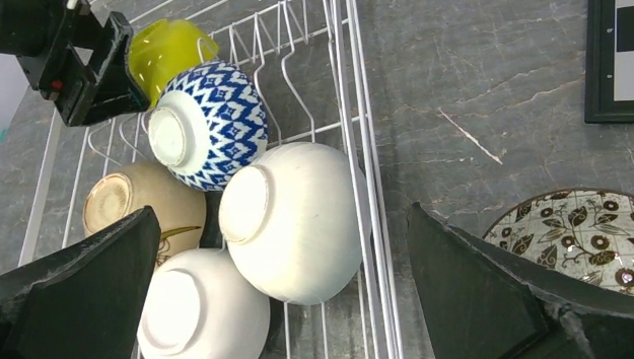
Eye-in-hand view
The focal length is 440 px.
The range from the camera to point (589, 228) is 264 millimetres.
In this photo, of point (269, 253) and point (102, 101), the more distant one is point (102, 101).
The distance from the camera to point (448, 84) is 366 millimetres.
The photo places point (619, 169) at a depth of 292 millimetres.
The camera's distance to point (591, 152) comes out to 303 millimetres.
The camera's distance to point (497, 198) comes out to 319 millimetres.
